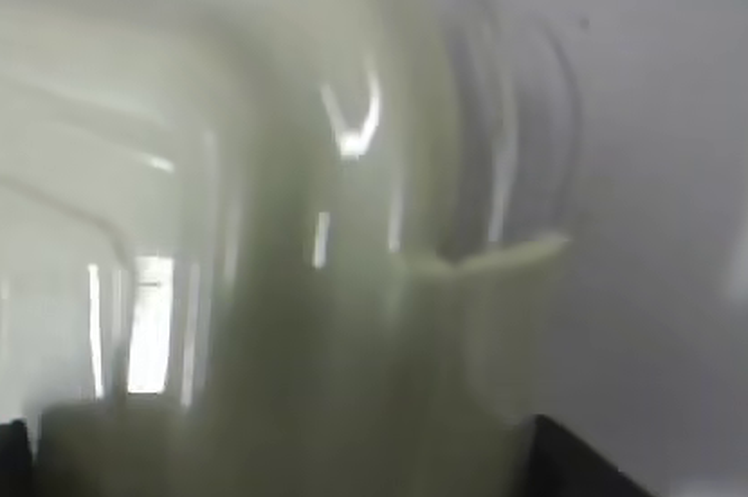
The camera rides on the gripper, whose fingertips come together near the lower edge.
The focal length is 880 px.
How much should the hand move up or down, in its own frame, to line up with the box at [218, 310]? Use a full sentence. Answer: In the gripper's frame, the box at [218, 310] sits relative to its pointing line, up or down, at 3.4 cm up.
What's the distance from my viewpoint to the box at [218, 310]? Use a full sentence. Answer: Looking through the camera, the box at [218, 310] is about 9.2 cm away.
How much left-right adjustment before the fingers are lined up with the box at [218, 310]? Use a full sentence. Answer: The lateral shift required before the jaws line up with the box at [218, 310] is 0.5 cm left.
